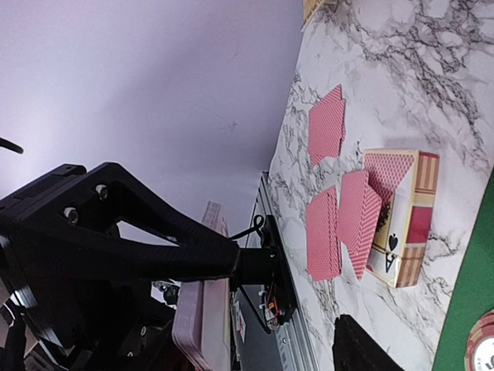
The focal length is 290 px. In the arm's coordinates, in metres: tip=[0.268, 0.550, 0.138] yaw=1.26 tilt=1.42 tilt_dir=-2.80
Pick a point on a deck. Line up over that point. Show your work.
Deck: pixel (203, 323)
Where the gripper would land: (469, 302)
Gap right in the picture ~ 0.013 m (measured in the arm's xy plane; from this camera angle, the point appears left of the landing spot)
Gap up in the picture ~ 0.003 m
Picture right, in the arm's axes = (cos(yaw), sin(yaw)) = (cos(1.26), sin(1.26)) = (0.306, 0.952)
Picture up, in the arm's axes = (-sin(yaw), cos(yaw)) = (-0.952, 0.306)
Move = gap right * picture right + gap up * picture up = 0.013 * (0.306, 0.952) + 0.003 * (-0.952, 0.306) = (0.001, 0.013) m
Goal = tip + move = (0.268, 0.550) + (0.001, 0.013) = (0.269, 0.563) m
Length of the move = sqrt(0.001**2 + 0.013**2) = 0.013 m
Lined up before moving (within 0.02 m)? 0.013 < 0.02, so yes
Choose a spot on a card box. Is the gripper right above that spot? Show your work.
Card box: pixel (401, 216)
Where the gripper would land: (469, 302)
Gap right in the picture ~ -0.027 m
Gap up in the picture ~ 0.062 m
Picture right, in the arm's axes = (cos(yaw), sin(yaw)) = (cos(1.26), sin(1.26)) = (0.306, 0.952)
Picture up, in the arm's axes = (-sin(yaw), cos(yaw)) = (-0.952, 0.306)
Move = gap right * picture right + gap up * picture up = -0.027 * (0.306, 0.952) + 0.062 * (-0.952, 0.306) = (-0.067, -0.007) m
Goal = tip + move = (0.268, 0.550) + (-0.067, -0.007) = (0.201, 0.543) m
Length of the move = sqrt((-0.067)**2 + (-0.007)**2) = 0.067 m
Lined up (within 0.02 m)? 0.067 >= 0.02, so no
